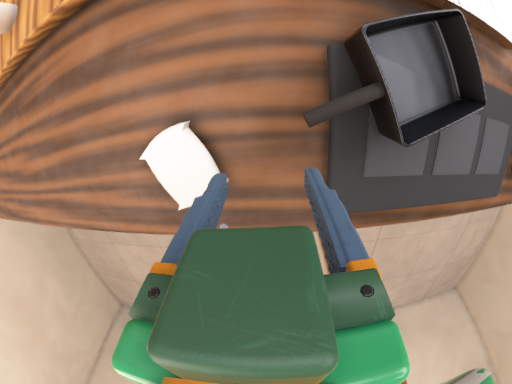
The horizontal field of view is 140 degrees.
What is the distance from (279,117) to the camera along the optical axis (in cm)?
19.0

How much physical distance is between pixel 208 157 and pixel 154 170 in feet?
0.206

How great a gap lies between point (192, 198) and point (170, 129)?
7.7 cm

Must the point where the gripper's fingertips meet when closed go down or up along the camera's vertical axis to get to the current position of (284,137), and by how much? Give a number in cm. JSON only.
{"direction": "up", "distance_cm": 4.3}

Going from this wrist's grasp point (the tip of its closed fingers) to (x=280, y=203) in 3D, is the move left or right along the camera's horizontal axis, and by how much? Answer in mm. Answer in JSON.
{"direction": "right", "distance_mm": 20}

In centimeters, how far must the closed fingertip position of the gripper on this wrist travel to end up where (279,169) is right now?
5.2

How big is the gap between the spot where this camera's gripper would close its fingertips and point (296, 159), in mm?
58

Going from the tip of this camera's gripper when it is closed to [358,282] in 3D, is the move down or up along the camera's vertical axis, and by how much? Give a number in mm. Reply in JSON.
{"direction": "down", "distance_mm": 38}

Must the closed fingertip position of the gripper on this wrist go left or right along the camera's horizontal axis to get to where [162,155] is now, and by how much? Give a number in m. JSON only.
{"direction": "left", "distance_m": 0.103}

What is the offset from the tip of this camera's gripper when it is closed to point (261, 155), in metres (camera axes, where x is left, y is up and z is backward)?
(0.002, 0.027, -0.041)

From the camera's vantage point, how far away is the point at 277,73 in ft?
0.555

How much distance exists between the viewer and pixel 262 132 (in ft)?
0.649

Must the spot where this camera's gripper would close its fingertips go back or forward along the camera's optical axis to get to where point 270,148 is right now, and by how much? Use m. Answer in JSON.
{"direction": "forward", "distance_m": 0.037}

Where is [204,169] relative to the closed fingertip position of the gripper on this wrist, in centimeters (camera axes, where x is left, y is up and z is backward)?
(5.9, 1.2, -3.3)

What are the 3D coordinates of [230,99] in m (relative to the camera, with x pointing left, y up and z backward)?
(0.024, 0.087, -0.184)

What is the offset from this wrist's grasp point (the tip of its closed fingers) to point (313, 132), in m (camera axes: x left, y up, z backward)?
(-0.049, 0.048, -0.026)

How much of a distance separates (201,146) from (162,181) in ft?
0.197

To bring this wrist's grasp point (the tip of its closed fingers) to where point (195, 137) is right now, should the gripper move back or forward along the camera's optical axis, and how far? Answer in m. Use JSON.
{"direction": "forward", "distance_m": 0.025}

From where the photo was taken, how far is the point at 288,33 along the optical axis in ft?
0.490

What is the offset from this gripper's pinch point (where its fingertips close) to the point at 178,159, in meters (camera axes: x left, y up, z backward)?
(0.085, 0.023, -0.029)
